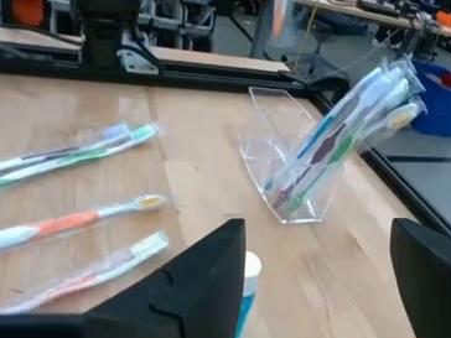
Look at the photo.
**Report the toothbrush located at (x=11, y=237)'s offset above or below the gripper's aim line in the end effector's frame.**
down 0.11 metres

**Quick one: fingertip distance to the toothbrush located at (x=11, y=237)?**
~0.32 metres

